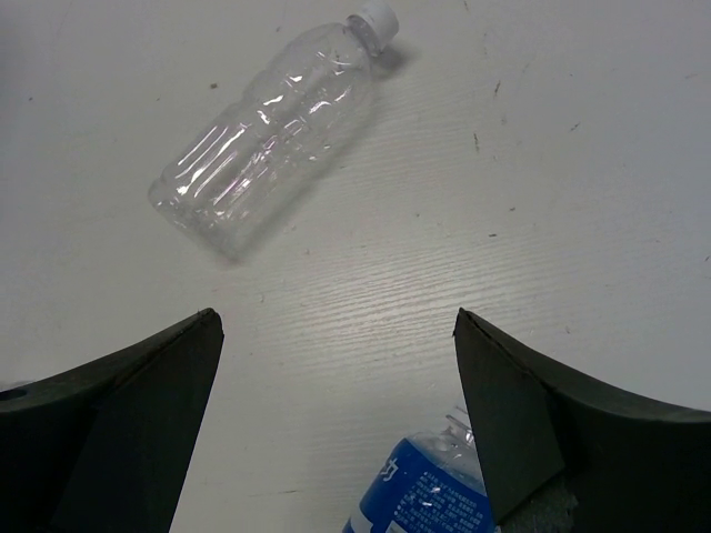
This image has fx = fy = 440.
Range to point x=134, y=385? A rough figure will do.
About 9 centimetres from the camera.

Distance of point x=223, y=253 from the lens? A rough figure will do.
It's 33 centimetres away.

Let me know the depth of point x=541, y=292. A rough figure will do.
Roughly 27 centimetres.

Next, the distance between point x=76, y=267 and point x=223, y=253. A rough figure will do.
Around 14 centimetres, point to point.

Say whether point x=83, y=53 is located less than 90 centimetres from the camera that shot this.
Yes

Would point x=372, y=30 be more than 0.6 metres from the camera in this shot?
No

